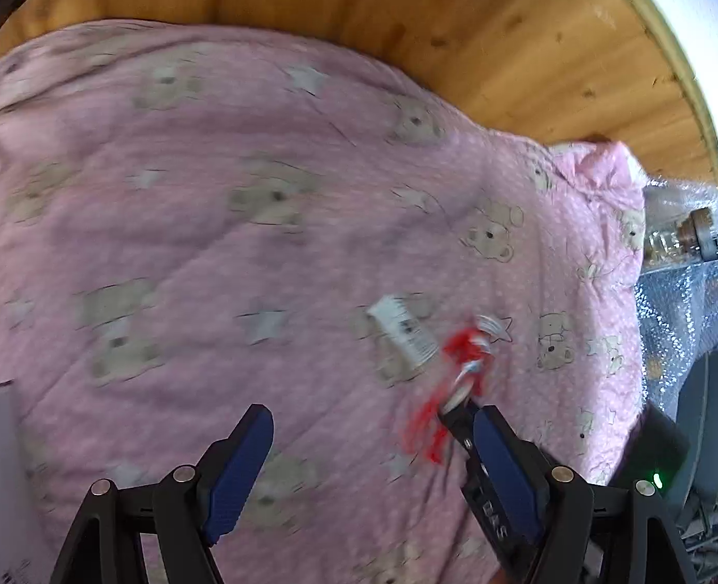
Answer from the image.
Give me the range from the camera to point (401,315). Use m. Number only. 0.207
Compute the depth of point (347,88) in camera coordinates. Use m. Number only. 0.182
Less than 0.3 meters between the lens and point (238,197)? yes
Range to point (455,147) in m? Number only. 0.240
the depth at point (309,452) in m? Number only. 0.171
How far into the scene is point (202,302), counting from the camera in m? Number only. 0.163
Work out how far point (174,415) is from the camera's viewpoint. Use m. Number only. 0.147
